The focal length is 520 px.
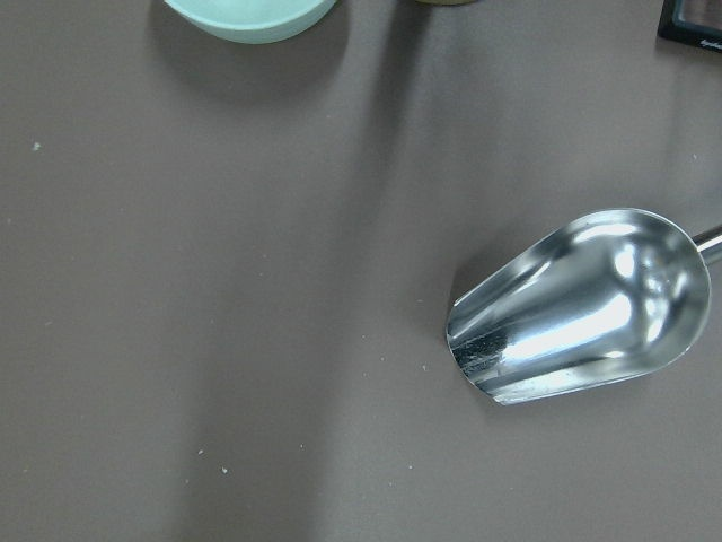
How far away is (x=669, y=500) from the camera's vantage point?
32.9 centimetres

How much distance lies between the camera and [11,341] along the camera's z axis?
13.18 inches

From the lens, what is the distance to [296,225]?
0.341m

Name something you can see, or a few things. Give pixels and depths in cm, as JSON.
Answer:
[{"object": "metal scoop", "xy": [581, 305], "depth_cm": 31.1}]

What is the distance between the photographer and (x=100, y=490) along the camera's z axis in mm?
331

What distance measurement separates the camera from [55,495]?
33.1 cm

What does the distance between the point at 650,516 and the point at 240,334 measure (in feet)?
0.935

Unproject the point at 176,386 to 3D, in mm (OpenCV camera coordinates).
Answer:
(-119, 75, 335)

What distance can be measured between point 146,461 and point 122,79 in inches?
9.86

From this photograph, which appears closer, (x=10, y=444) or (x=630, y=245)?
(x=630, y=245)

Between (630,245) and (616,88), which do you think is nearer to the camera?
(630,245)

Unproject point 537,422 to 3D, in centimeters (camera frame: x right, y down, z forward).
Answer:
(11.2, 9.8, 33.3)

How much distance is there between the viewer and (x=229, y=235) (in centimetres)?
34.1

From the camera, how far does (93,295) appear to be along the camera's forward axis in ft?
1.108

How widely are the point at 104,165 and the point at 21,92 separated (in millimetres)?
76

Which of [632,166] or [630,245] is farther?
[632,166]

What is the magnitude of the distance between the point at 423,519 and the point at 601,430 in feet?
0.416

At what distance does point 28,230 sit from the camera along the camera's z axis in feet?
1.117
